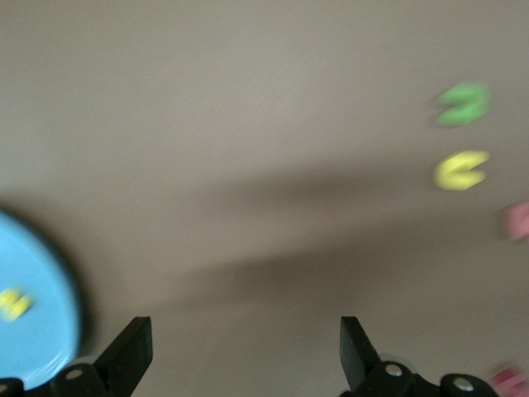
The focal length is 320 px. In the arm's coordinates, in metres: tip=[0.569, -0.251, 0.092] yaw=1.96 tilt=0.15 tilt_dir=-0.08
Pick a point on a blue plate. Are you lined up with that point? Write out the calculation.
Blue plate: pixel (41, 331)
Spot straight below the gripper: (262, 252)
Offset right in the picture ≈ -0.193 m
Offset up in the picture ≈ -0.070 m
Picture right, in the arm's axes = (cos(yaw), sin(yaw)) = (cos(1.96), sin(1.96)) = (-0.379, 0.925)
Picture up, in the arm's axes = (-sin(yaw), cos(yaw)) = (-0.925, -0.379)
Move = offset right × picture right + offset up × picture up = -0.193 × (-0.379, 0.925) + (-0.070) × (-0.925, -0.379) = (0.138, -0.152) m
Target = tip + move = (0.569, -0.251) + (0.138, -0.152) = (0.707, -0.403) m
Length of the move = √(0.138² + (-0.152)²) = 0.205 m
Lined up (within 0.02 m)? 0.205 ≥ 0.02, so no
